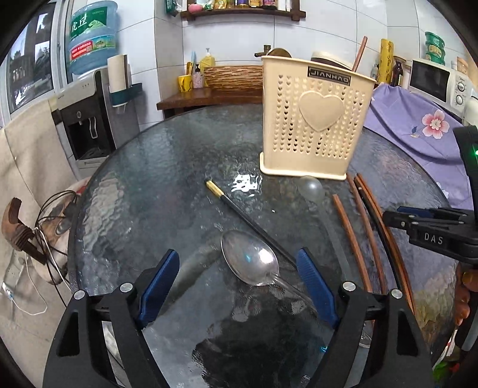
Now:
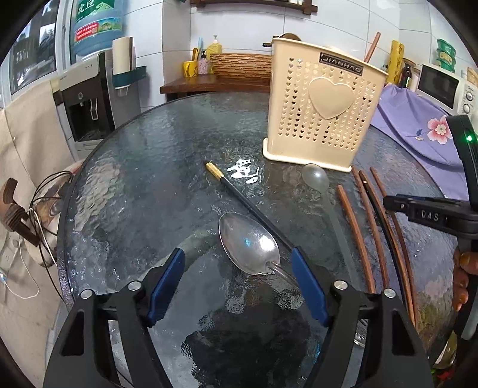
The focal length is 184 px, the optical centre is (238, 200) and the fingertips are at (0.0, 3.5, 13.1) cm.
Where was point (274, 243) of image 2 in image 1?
[273, 255]
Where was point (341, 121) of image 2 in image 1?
[332, 132]
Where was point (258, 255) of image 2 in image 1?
[258, 267]
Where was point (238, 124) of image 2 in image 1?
[235, 140]
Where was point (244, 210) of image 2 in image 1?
[244, 226]
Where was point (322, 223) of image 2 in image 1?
[319, 233]
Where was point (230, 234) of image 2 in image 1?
[231, 250]
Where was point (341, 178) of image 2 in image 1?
[336, 187]
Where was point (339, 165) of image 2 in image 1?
[334, 174]
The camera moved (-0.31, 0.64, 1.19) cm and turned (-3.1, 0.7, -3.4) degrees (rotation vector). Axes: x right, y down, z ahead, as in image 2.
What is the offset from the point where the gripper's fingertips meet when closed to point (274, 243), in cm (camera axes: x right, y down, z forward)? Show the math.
Same point in image 1: (273, 255)
Lens distortion: small
With the camera's turn undone = (273, 255) rotated by (3.1, -0.7, 3.4) degrees = (267, 246)
Shift in x = 267 - 274 = -7 px, too small to triangulate
Estimated depth ≈ 13.8 cm
Right of the camera = (x - centre x) * depth / focal length = (274 - 238) * 13.8 / 184 = 2.7 cm
Down from the camera = (y - centre y) * depth / focal length = (243 - 200) * 13.8 / 184 = 3.2 cm
From the fingertips = (right, down, depth) - fingertips = (2.7, 3.2, 13.8) - (0.0, 3.5, 13.1) = (2.7, -0.3, 0.7) cm
Between the fingers? maybe
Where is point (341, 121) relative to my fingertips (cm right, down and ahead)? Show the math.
Same point in image 1: (332, 132)
Lens distortion: too large to triangulate
Estimated depth ≈ 18.0 cm
Right of the camera ≈ 12.2 cm
Down from the camera ≈ -9.4 cm
From the fingertips = (right, down, depth) - fingertips = (12.2, -9.4, 18.0) - (0.0, 3.5, 13.1) = (12.2, -12.9, 4.9) cm
Between the fingers? no
